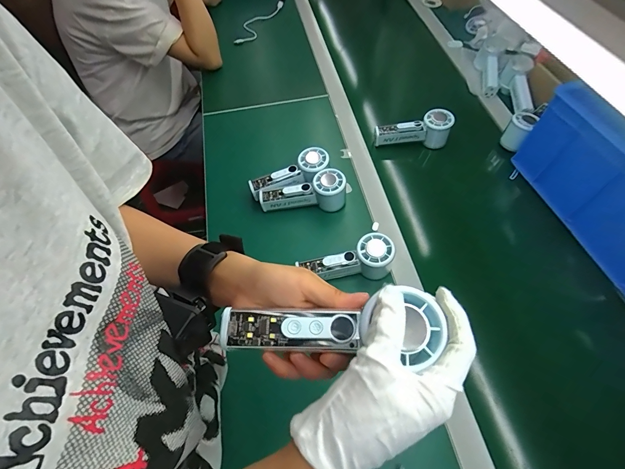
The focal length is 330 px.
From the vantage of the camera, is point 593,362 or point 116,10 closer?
point 593,362

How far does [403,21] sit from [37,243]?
52.96 inches

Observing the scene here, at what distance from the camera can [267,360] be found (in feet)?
0.770

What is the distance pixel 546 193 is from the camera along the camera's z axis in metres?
0.625

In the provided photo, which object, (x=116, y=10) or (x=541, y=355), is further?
(x=116, y=10)

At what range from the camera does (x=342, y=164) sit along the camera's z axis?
0.690 m

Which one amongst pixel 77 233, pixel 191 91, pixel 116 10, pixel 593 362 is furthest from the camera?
pixel 191 91

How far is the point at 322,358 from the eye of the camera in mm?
234

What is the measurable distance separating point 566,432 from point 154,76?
46.80 inches

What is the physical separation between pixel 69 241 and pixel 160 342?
3.44 inches

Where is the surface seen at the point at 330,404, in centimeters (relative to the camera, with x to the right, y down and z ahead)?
(1.0, 9.7, 18.7)

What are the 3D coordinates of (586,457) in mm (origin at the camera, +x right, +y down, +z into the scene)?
(456, 371, 545)

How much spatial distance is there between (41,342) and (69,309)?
0.019m

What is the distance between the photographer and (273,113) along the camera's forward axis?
902 mm

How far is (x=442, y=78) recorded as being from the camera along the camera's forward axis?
3.200 ft

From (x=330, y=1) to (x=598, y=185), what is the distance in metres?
1.917

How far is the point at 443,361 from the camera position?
7.90 inches

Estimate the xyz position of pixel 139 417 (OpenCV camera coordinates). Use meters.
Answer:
(-0.106, 0.112, 0.200)

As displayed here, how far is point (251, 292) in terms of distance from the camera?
0.259 metres

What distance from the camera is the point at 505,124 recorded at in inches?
27.71

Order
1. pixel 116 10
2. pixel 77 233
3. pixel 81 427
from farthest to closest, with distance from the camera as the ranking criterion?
pixel 116 10 > pixel 77 233 > pixel 81 427

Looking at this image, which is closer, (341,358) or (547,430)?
(341,358)

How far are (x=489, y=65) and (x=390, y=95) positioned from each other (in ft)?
2.484
